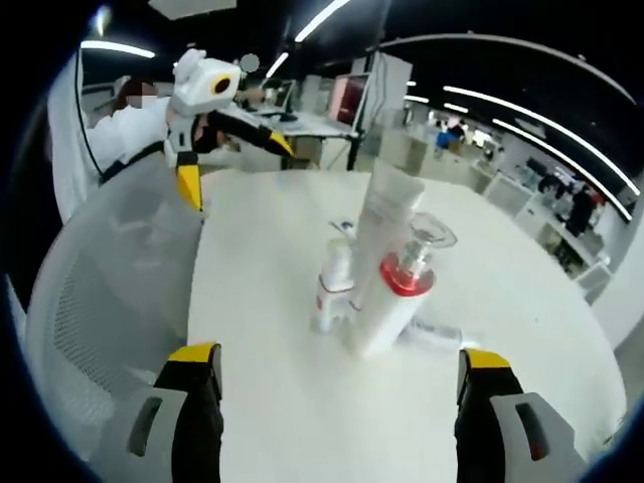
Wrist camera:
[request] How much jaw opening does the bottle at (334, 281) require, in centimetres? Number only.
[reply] 3
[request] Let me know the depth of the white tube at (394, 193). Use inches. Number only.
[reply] 6
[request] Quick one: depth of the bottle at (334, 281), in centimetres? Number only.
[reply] 19
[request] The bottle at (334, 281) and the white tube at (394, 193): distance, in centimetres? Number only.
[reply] 9
